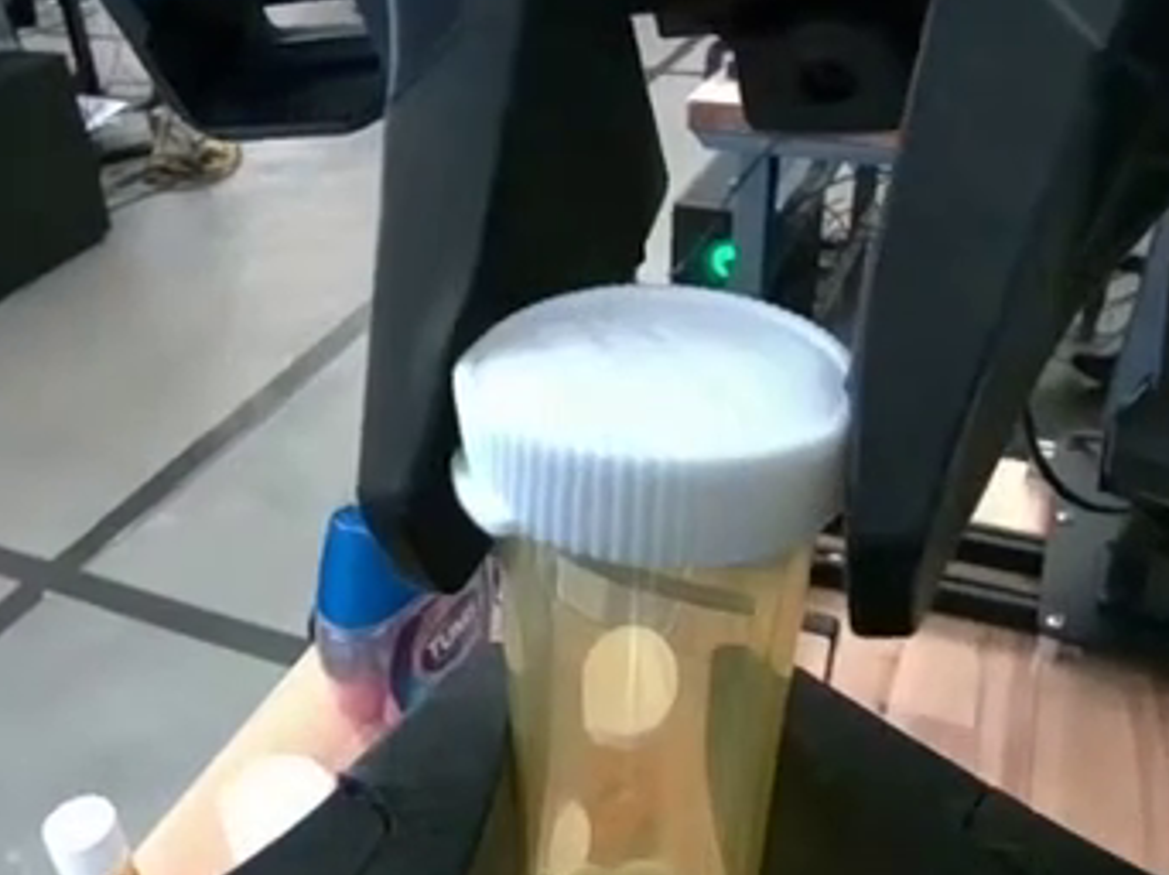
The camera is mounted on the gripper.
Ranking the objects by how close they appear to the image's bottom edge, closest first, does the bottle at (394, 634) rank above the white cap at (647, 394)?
yes
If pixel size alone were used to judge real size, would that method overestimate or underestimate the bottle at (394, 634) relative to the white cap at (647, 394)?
underestimate
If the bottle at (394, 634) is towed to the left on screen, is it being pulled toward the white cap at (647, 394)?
no
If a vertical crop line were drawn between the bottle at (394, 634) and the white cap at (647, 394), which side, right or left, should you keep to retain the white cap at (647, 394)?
right
